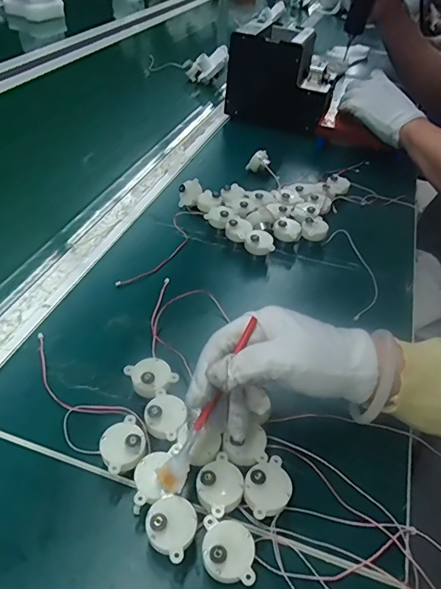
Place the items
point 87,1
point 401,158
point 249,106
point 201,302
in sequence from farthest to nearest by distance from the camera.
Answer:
point 87,1 → point 249,106 → point 401,158 → point 201,302

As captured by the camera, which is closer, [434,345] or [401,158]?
[434,345]

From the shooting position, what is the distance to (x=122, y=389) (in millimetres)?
388

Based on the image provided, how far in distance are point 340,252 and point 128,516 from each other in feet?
1.219

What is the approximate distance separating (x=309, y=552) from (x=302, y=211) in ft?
1.251

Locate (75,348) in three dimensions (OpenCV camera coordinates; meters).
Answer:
(-0.134, 0.050, 0.421)

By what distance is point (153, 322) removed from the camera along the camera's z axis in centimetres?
44.1

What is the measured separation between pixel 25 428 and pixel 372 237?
1.445 feet

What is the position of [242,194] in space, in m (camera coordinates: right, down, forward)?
(0.029, -0.130, 0.591)

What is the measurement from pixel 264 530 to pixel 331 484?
61 millimetres

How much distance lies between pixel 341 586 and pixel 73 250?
0.414m

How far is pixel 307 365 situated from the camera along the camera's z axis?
0.286 m

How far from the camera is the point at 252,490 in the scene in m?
0.306

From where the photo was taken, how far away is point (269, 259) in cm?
54.5

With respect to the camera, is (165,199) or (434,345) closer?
(434,345)

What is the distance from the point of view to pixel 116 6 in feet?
5.601

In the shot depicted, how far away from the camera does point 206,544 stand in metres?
0.280

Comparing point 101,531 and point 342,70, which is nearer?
point 101,531

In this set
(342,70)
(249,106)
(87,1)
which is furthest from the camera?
(87,1)

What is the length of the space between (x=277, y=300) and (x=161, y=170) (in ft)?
0.979

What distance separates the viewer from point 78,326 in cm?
44.2

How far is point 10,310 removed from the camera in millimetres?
447

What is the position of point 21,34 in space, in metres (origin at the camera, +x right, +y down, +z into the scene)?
(-0.565, -0.738, 1.292)
